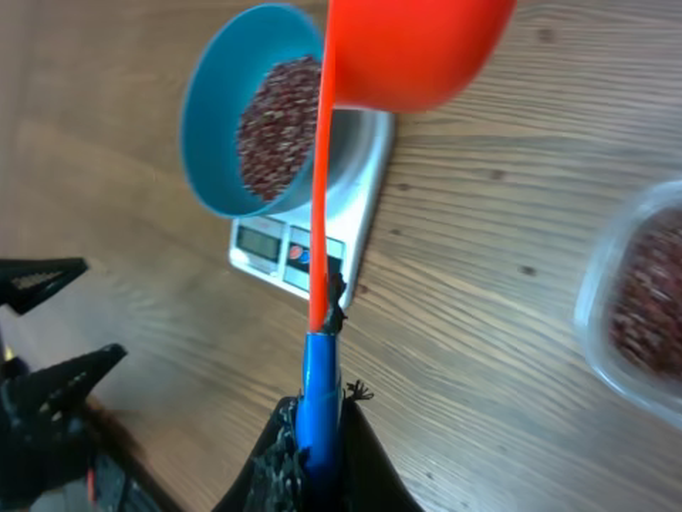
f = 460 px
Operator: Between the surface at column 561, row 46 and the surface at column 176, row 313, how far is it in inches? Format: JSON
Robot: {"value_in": 18.9}
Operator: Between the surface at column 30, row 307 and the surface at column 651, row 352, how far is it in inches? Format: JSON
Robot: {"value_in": 18.2}
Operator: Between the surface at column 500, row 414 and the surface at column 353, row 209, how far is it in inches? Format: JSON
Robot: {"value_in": 7.7}
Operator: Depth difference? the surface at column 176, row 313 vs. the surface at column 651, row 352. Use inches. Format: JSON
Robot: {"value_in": 12.1}
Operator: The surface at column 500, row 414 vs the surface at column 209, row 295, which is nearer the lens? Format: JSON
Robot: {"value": "surface at column 500, row 414"}
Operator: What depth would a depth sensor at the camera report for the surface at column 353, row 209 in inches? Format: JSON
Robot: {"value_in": 15.4}
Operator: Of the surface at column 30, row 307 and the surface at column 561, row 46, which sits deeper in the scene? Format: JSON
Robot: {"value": "surface at column 30, row 307"}
